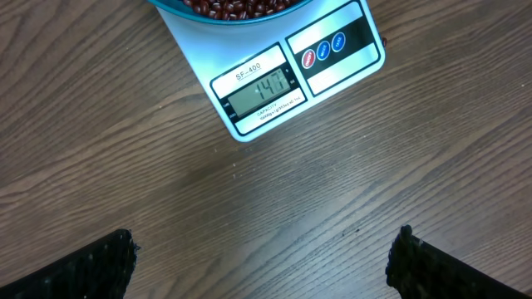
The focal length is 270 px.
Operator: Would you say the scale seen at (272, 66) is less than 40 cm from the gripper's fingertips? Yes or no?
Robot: Yes.
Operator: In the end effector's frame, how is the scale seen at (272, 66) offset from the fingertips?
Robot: Right by 0.4 cm, up by 3.6 cm, forward by 16.7 cm.
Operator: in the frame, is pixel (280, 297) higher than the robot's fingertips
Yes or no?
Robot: No.
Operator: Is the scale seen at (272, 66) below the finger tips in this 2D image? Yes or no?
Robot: No.
